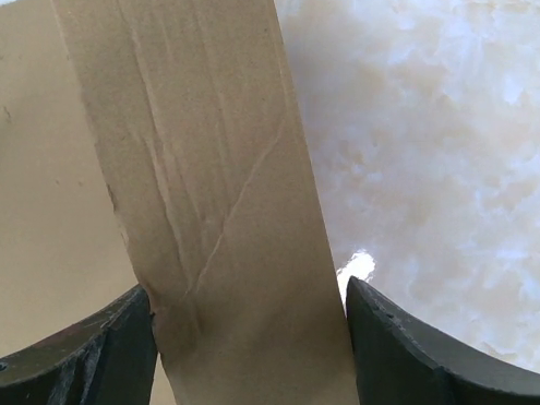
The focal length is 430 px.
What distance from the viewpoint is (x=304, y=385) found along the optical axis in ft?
0.429

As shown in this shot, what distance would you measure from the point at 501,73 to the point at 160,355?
0.288 m

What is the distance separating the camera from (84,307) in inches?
12.49

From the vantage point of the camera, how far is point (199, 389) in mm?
130

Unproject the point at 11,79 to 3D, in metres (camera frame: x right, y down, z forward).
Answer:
(-0.184, -0.087, 0.306)

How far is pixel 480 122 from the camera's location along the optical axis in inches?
11.80

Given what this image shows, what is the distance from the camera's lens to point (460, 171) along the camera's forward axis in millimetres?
303

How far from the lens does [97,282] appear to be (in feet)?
1.035

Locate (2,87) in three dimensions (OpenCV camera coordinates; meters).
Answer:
(-0.191, -0.082, 0.307)

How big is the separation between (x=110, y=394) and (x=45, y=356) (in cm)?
1.8

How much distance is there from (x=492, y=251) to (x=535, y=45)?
0.471ft

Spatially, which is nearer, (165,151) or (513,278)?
(165,151)

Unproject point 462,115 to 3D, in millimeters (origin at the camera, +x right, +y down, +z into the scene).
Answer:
(133, -60, 300)

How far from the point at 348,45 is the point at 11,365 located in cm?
28.1

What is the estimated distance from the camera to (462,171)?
0.303 metres

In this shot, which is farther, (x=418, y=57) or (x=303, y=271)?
(x=418, y=57)

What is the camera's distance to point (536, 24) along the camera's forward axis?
293 mm

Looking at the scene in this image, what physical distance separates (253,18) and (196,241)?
0.066 meters

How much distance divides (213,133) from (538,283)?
29.0 centimetres

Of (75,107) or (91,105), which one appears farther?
(75,107)

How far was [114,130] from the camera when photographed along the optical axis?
12.5 centimetres
